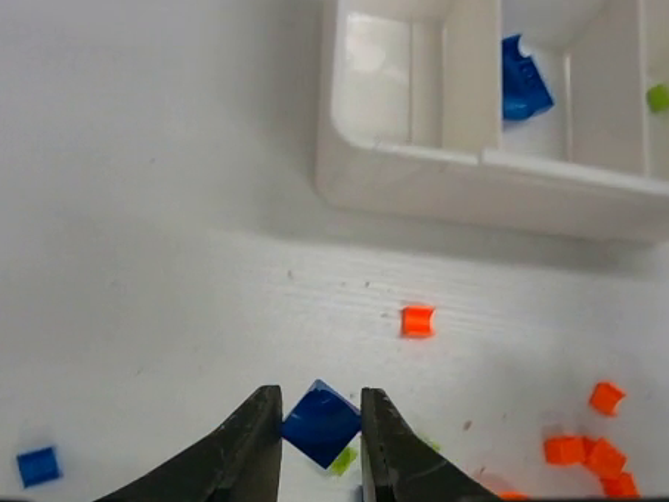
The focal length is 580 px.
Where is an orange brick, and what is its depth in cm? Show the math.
Position in the image: (604, 461)
Edges: (586, 446), (621, 471)
Apparent size = sqrt((621 - 586)^2 + (471 - 446)^2) = 43 px
True size: about 2.5 cm
Distance = focal length * true size / apparent size = 580 * 2.5 / 43 = 33.7 cm
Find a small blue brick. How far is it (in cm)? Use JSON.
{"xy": [40, 468], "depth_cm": 26.6}
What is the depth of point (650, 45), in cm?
36.6
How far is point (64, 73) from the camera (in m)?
0.295
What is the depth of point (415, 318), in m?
0.326
